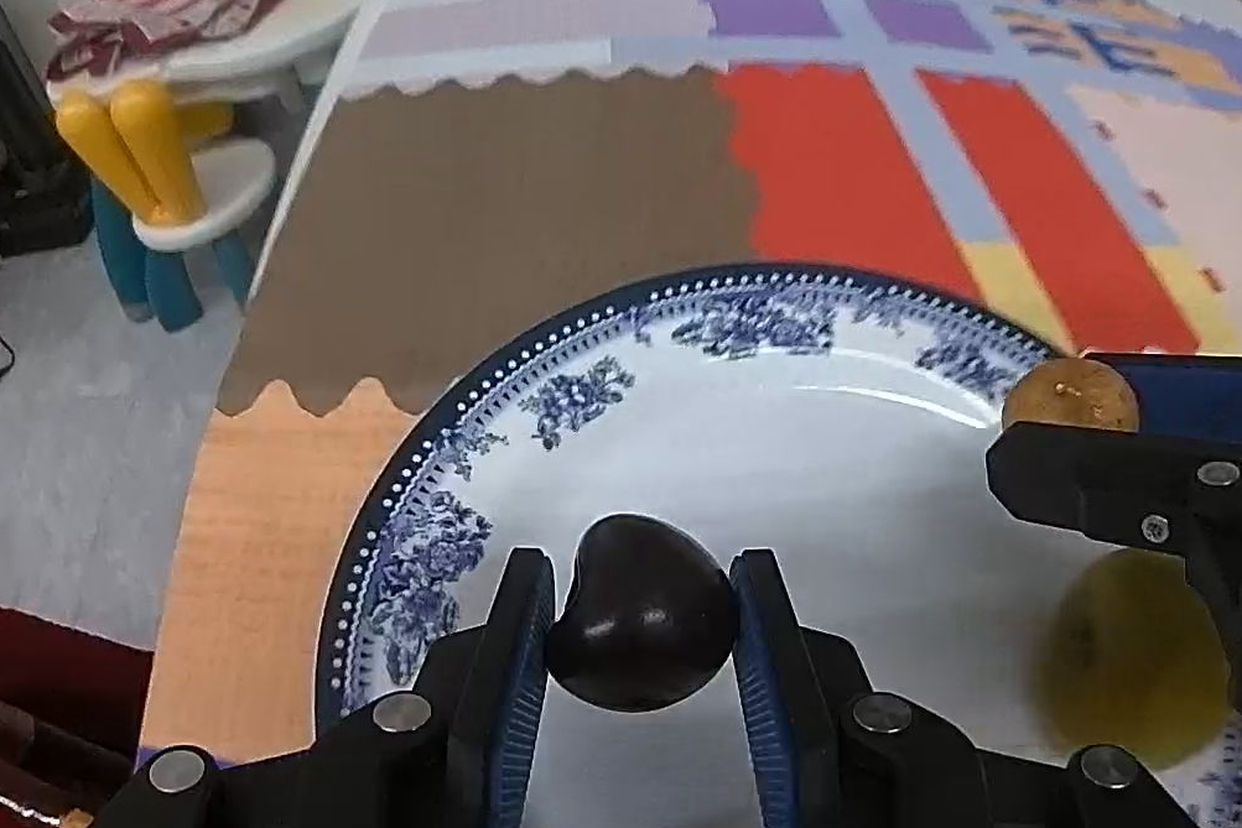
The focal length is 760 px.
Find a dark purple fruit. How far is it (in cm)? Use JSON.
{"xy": [645, 629], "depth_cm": 10.1}
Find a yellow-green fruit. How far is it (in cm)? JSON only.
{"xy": [1133, 634], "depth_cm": 11.8}
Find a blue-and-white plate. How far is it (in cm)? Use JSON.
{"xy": [817, 416], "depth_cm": 19.4}
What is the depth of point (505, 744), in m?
0.077
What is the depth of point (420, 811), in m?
0.068
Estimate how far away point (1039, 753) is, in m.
0.138
